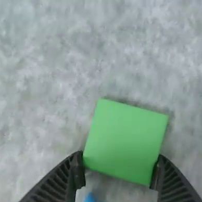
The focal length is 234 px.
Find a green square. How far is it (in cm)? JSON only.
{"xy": [125, 143], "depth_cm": 11.4}
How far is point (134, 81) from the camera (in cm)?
12.3
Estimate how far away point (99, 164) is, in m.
0.115
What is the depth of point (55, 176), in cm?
10.2
